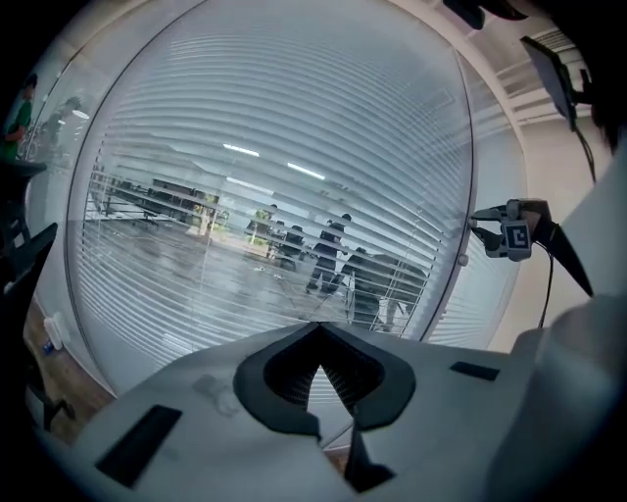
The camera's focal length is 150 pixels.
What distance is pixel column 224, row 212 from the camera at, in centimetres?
Approx. 21 centimetres.
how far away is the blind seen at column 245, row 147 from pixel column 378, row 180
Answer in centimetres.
Approx. 24 centimetres.
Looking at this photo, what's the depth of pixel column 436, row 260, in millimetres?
Approx. 302 millimetres.
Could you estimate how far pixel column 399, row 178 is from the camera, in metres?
Approx. 0.25 metres.
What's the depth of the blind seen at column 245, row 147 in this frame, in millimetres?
Approx. 194 millimetres.
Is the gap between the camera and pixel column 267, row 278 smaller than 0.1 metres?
No.
